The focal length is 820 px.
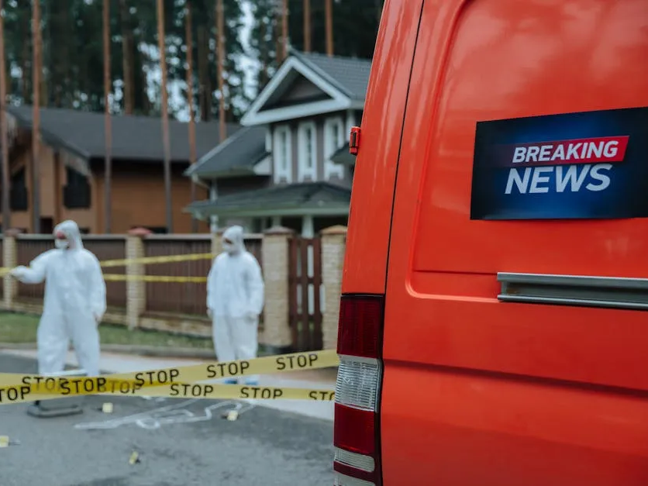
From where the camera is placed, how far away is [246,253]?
9422 millimetres

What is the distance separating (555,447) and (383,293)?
695 mm

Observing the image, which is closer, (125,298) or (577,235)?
(577,235)

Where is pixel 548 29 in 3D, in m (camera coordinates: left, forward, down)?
(-0.63, 2.30, -0.60)

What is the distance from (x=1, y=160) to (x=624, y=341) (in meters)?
34.6

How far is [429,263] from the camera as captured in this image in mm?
2474

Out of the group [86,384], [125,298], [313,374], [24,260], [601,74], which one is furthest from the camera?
[24,260]

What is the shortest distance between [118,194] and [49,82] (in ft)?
72.9

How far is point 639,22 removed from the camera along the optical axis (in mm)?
2133

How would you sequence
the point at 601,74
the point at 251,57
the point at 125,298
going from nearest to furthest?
the point at 601,74
the point at 125,298
the point at 251,57

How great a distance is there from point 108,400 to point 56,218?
24714 mm

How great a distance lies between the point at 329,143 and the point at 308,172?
1185 millimetres

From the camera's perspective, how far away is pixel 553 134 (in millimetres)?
2258

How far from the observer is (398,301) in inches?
99.3

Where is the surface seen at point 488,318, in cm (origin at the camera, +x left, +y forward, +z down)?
(-47, 232, 21)

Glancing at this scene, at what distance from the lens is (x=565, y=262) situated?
220 cm

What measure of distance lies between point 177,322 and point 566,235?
12417mm

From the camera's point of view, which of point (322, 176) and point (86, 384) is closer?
point (86, 384)

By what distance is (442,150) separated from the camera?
2.49 metres

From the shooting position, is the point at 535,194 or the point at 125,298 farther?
the point at 125,298

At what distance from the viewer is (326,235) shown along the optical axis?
1088 centimetres

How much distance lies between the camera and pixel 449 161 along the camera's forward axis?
2.47 metres

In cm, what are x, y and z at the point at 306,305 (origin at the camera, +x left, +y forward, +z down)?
(25, 1151, 87)
